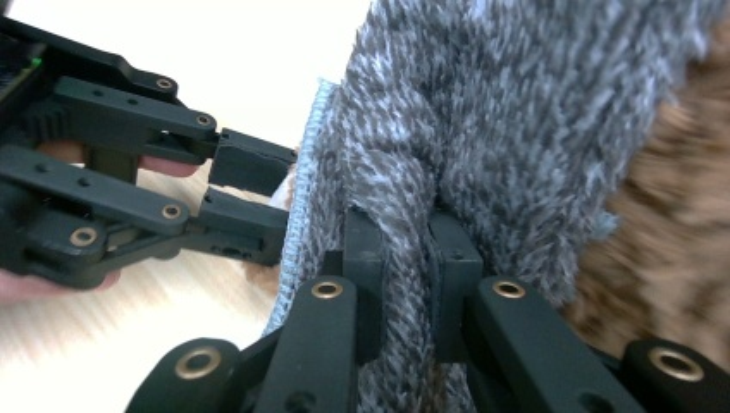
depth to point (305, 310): 6.6 cm.
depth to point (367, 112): 9.0 cm.
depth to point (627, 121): 7.0 cm.
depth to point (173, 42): 23.4 cm.
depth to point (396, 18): 8.6 cm.
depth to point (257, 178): 15.0 cm.
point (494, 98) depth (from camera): 8.0 cm.
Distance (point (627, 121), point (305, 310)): 6.9 cm.
